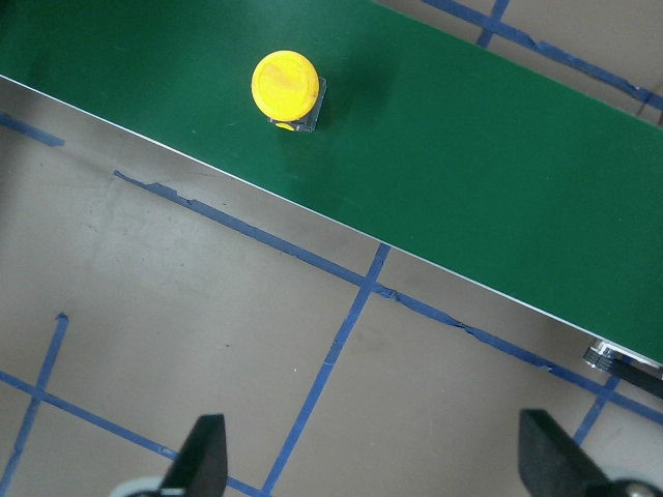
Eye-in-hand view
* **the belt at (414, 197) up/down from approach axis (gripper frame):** Up by 74 mm.
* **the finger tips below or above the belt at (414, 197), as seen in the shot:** Below.
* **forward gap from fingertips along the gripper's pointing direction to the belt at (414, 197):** 197 mm.
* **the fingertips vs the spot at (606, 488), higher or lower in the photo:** Higher.
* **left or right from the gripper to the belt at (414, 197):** Right.
